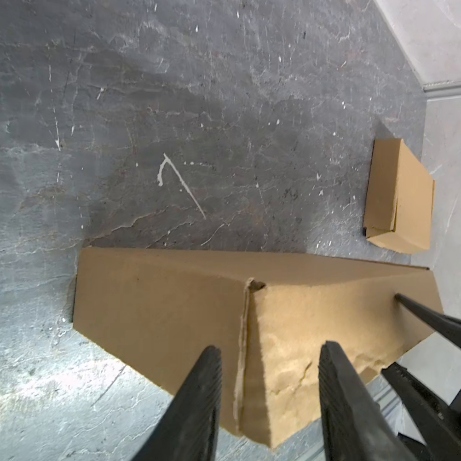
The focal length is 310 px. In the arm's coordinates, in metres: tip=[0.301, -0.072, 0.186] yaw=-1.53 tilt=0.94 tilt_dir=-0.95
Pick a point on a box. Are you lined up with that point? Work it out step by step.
Box: at (165, 308)
Going straight down, the gripper lands at: (70, 266)
Error right in the picture ≈ 0.009 m
Error up in the picture ≈ -0.003 m
Picture right, in the arm's axes = (cos(yaw), sin(yaw)) = (cos(-1.53), sin(-1.53)) = (0.041, -0.999)
Picture up, in the arm's axes = (-sin(yaw), cos(yaw)) = (0.999, 0.041)
Move = error right × picture right + error up × picture up = 0.009 × (0.041, -0.999) + (-0.003) × (0.999, 0.041) = (-0.003, -0.009) m
Target = tip + move = (0.301, -0.072) + (-0.003, -0.009) = (0.298, -0.081) m
Length of the move = √((-0.003)² + (-0.009)²) = 0.009 m
Lined up (within 0.02 m)? 0.009 < 0.02, so yes
